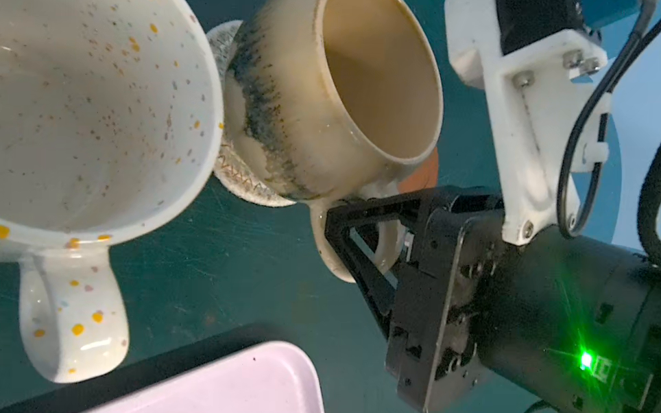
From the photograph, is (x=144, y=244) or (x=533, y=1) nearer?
(x=533, y=1)

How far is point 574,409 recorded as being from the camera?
0.130 m

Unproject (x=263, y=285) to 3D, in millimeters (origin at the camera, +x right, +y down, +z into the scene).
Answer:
(-37, 45, 283)

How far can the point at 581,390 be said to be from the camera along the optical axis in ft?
0.417

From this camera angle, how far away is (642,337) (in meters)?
0.118

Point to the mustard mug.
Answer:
(340, 88)

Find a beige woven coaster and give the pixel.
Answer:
[247, 184]

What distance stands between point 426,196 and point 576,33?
71 millimetres

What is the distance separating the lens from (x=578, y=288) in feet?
0.438

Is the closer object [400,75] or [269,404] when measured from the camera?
[400,75]

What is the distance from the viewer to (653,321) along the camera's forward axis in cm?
11.8

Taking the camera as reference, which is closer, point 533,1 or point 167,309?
point 533,1

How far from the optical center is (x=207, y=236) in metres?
0.264

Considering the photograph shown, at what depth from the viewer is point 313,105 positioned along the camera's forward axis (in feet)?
0.646

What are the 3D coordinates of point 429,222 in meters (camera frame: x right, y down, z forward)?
(0.033, 0.006, 0.146)

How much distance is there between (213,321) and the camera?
10.19 inches

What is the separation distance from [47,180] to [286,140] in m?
0.100

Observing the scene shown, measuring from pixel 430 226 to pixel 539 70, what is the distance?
2.52 inches

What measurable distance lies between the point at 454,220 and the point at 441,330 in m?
0.032
